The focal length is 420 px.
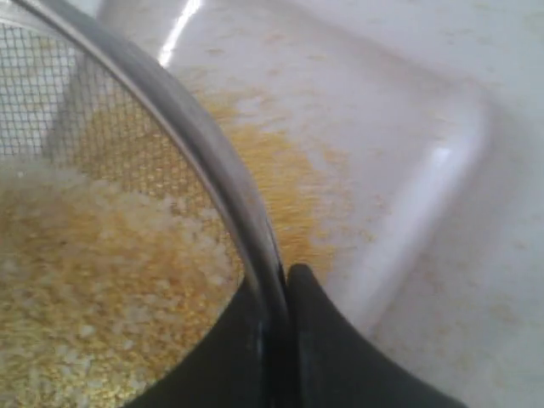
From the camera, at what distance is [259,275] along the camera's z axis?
0.328ft

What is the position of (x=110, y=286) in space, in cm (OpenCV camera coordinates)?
(-6.0, 3.7, 15.7)

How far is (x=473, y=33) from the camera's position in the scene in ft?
0.580

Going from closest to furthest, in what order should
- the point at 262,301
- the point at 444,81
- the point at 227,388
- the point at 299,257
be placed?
the point at 227,388 → the point at 262,301 → the point at 444,81 → the point at 299,257

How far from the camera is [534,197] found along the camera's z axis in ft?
0.596

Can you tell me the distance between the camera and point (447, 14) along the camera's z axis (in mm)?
178

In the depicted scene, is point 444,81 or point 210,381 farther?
point 444,81

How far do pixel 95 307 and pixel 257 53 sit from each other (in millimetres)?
127

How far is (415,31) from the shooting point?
181 millimetres

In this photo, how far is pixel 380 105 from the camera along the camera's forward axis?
0.186 metres

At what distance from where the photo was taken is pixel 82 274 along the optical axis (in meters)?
0.158

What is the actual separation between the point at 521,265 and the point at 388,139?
0.265 feet

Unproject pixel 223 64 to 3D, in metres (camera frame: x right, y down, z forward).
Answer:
(-0.022, -0.058, 0.198)

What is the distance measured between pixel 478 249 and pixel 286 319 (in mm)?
131

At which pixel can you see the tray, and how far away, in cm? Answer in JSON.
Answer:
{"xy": [425, 170], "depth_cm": 18.6}

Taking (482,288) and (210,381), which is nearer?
(210,381)

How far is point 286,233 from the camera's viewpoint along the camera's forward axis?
0.655ft

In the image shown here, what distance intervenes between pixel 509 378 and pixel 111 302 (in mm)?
180
